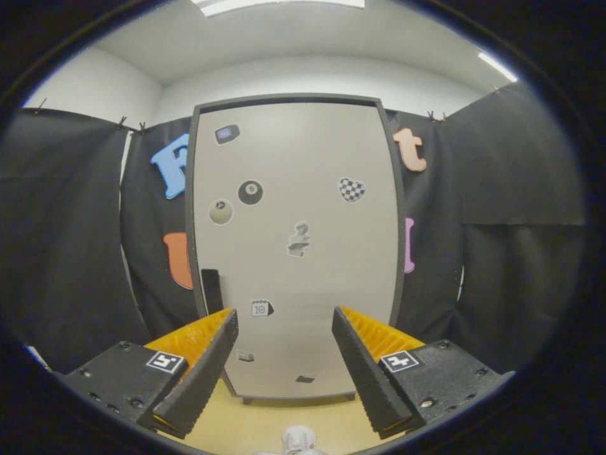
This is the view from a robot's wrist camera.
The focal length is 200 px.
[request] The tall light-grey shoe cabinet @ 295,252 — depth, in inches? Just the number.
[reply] 13.3
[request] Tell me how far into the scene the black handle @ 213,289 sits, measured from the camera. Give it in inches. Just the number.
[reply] 12.4
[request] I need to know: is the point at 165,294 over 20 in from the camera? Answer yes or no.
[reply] Yes
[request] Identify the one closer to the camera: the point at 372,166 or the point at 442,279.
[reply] point at 372,166
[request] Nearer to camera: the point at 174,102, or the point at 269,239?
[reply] point at 269,239
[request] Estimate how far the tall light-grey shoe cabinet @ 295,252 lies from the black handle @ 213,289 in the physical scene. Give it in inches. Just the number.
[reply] 6.5
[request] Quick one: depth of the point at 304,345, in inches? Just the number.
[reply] 13.6
